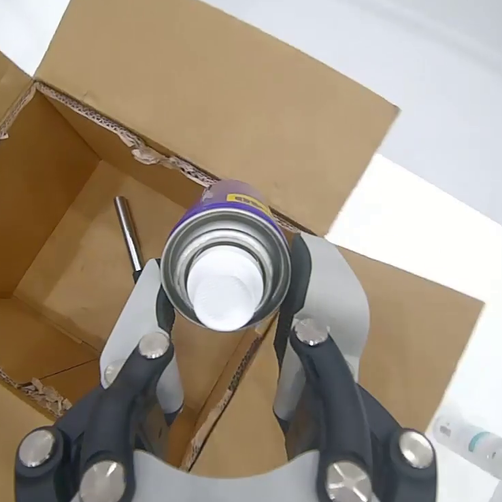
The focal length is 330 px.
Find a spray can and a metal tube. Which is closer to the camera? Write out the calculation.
Spray can: at (225, 262), depth ≈ 9.1 cm
Metal tube: at (125, 220), depth ≈ 41.9 cm
Compare the depths: 9.1 < 41.9
Answer: spray can
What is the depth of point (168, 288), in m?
0.101
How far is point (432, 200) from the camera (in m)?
0.446
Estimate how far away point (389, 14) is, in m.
1.214
